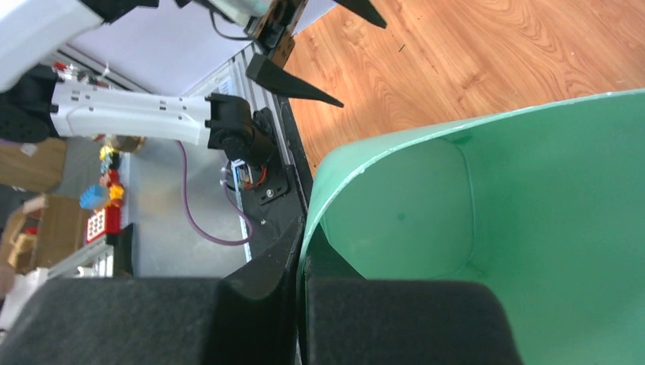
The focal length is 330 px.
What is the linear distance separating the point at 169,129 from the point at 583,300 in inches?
19.16

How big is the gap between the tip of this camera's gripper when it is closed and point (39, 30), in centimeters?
34.9

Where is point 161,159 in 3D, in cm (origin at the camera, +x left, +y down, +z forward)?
(38.7, -5.2, 79.8)

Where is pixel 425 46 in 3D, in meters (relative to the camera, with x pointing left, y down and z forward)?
(-0.171, -0.216, 0.525)

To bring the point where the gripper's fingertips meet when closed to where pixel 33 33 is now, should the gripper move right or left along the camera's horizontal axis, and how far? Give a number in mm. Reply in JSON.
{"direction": "left", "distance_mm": 271}

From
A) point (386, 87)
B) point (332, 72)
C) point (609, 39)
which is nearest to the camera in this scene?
point (609, 39)

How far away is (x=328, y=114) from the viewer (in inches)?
22.92

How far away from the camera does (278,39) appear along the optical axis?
312 mm

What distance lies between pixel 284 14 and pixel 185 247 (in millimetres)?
509

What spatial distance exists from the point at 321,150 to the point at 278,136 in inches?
4.33

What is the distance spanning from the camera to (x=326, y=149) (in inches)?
21.95

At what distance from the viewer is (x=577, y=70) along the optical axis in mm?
403

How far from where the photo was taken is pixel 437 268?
8.14 inches

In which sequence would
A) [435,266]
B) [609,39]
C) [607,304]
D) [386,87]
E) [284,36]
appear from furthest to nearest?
[386,87] > [609,39] > [284,36] > [435,266] > [607,304]

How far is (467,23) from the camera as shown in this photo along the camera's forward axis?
50.0cm

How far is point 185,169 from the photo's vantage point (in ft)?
2.409

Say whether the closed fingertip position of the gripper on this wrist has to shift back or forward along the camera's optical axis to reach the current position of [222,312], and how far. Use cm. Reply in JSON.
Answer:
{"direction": "back", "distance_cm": 11.1}

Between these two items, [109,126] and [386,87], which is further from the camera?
[386,87]

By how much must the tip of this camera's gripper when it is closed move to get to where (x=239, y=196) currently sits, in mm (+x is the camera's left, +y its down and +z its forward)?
(145, 11, 472)

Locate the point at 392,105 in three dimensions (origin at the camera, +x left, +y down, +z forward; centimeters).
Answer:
(-11.7, -12.0, 52.1)

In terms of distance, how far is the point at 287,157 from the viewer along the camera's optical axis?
60.1cm

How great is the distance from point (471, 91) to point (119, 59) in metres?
0.715

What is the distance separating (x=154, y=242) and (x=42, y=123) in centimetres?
36.6

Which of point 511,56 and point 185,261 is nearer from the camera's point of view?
point 511,56

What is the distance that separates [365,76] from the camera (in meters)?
0.567

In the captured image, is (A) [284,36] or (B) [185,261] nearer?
(A) [284,36]

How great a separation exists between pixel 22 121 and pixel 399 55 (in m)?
0.534
